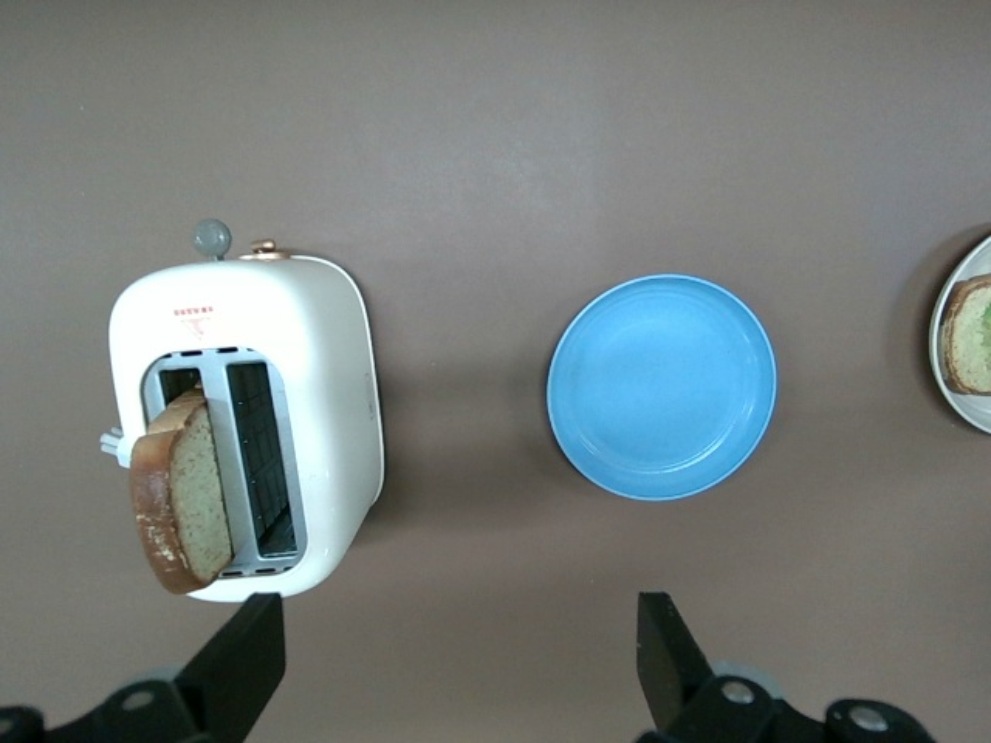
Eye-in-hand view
**What's the camera depth reading for the white toaster?**
369 mm

**Tell me the width of the blue plate at <665, 387> in the real world.**
198 mm

**I want to know how far the blue plate at <665, 387> is from the camera.**
532 mm

**Give the depth of the beige plate at <943, 372> relative to the camera.**
520 mm

